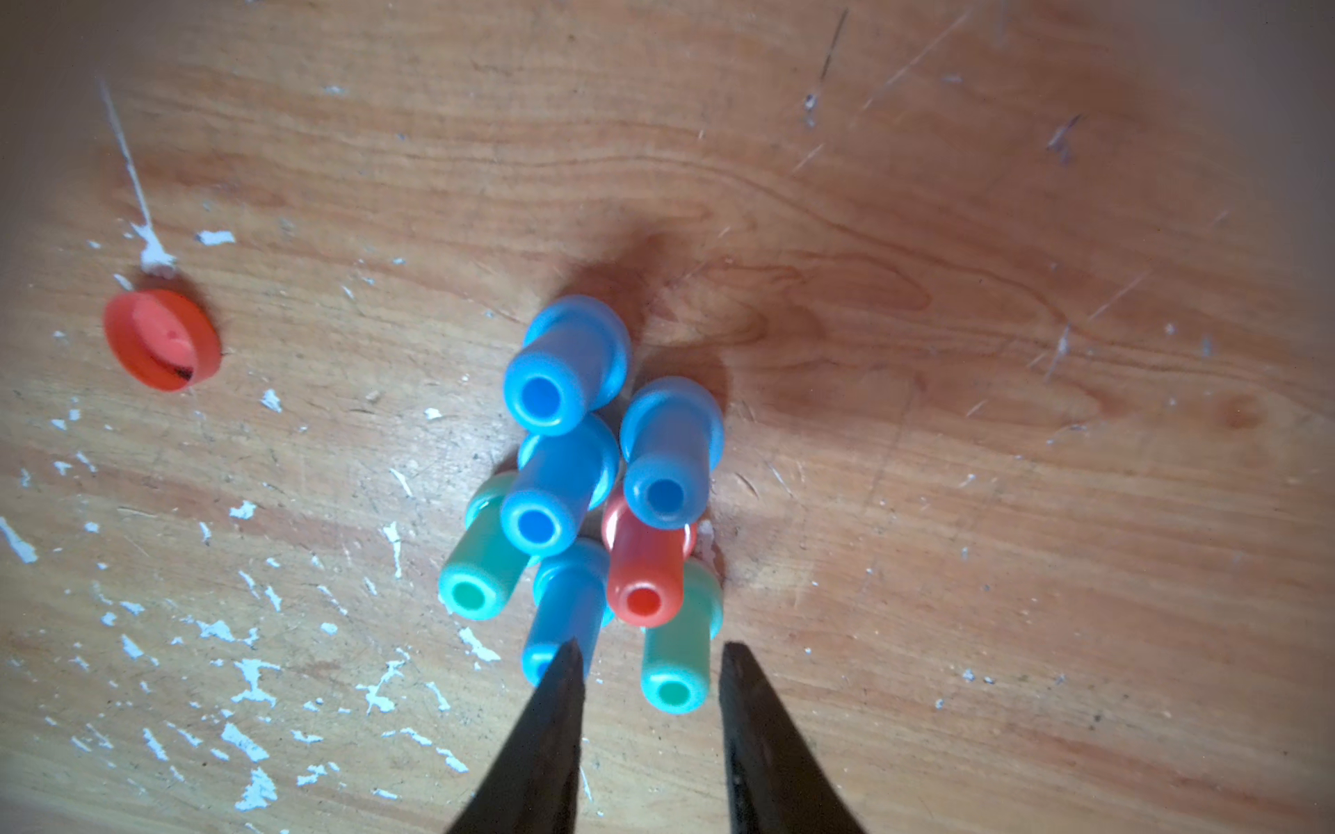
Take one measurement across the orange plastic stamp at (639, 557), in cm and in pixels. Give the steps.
Real span ≈ 1.8 cm
Edges: (608, 551), (683, 566)
Span in pixels = √((683 - 608)² + (566 - 551)²) = 76 px
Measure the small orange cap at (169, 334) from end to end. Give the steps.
Real span ≈ 2.8 cm
Edges: (116, 357), (206, 318)
Span in pixels = √((206 - 116)² + (357 - 318)²) = 98 px
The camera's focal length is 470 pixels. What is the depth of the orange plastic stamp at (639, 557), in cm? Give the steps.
Distance from the camera = focal length × real span / span in pixels = 470 × 1.8 / 76 = 11.1 cm
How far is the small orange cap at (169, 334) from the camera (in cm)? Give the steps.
Distance from the camera = focal length × real span / span in pixels = 470 × 2.8 / 98 = 13.4 cm
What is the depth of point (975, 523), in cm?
13.0
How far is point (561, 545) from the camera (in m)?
0.103
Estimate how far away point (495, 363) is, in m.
0.128
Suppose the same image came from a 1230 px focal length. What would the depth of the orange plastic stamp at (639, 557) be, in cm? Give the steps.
Distance from the camera = focal length × real span / span in pixels = 1230 × 1.8 / 76 = 29.1 cm
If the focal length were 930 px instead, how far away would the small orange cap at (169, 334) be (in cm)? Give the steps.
Distance from the camera = focal length × real span / span in pixels = 930 × 2.8 / 98 = 26.6 cm
